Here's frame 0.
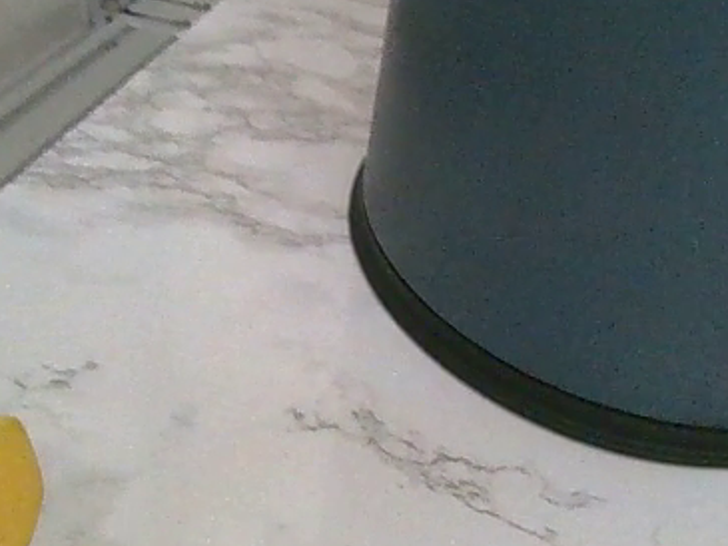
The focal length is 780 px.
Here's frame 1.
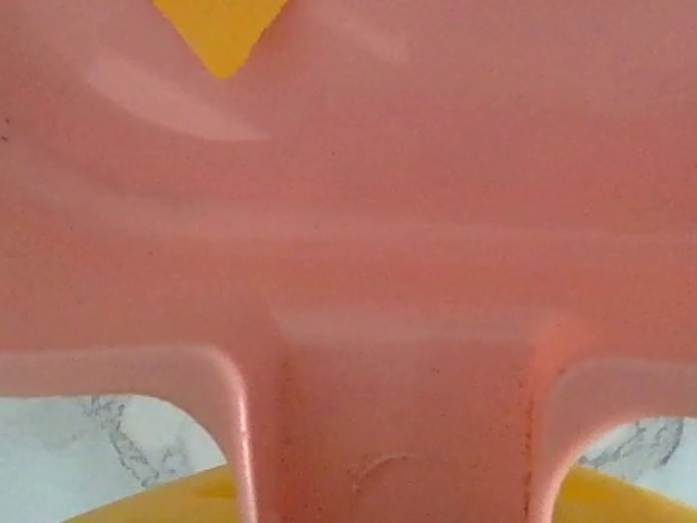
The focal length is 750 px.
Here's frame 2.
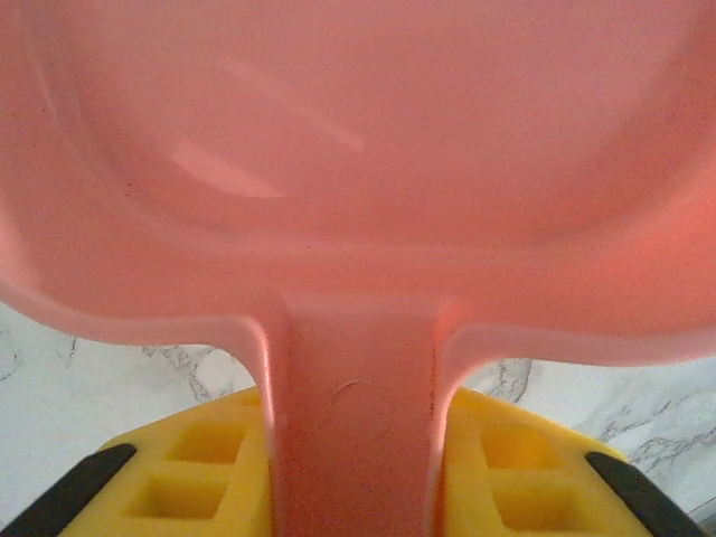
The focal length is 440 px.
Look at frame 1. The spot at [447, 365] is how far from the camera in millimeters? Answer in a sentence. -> It's roughly 68 millimeters from the lens.
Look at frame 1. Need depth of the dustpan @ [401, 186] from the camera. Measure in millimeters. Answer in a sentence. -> The dustpan @ [401, 186] sits about 97 millimeters away.
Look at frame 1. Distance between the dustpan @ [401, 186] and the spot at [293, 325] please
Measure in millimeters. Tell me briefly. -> Best guess: 31 millimeters.
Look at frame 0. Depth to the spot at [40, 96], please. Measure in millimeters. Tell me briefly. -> About 388 millimeters.
